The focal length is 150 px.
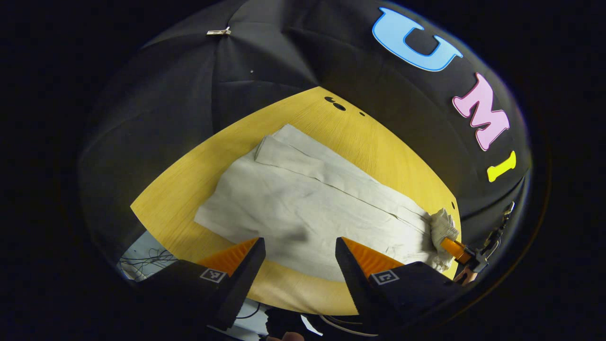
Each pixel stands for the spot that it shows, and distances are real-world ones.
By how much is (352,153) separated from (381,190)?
116 mm

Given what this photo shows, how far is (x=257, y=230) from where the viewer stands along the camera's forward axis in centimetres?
16.0

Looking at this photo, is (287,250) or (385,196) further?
(385,196)

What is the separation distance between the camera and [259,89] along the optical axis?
0.522 meters

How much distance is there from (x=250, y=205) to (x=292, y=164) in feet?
0.331

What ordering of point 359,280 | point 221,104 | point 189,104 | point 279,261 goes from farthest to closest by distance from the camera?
point 221,104, point 189,104, point 279,261, point 359,280

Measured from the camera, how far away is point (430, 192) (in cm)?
41.6

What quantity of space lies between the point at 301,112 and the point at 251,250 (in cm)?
35.7

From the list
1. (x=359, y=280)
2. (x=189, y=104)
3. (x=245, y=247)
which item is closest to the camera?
(x=359, y=280)

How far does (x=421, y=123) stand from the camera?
446mm

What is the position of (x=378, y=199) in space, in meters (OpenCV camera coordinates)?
(0.146, 0.057, 0.262)

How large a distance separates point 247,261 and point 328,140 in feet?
0.982

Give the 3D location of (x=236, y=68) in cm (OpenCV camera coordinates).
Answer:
(-25.1, -44.7, 39.9)

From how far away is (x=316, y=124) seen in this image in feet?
1.151

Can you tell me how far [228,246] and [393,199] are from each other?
0.315 meters

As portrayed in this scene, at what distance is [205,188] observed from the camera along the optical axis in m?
0.169

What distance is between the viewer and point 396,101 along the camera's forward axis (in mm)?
440

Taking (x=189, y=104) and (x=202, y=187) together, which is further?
(x=189, y=104)

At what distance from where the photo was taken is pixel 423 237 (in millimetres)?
241

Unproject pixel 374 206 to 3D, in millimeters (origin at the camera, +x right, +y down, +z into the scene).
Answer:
(131, 70, 247)

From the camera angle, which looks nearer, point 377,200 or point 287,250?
point 287,250

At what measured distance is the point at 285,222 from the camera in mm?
179

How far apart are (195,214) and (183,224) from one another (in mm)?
22
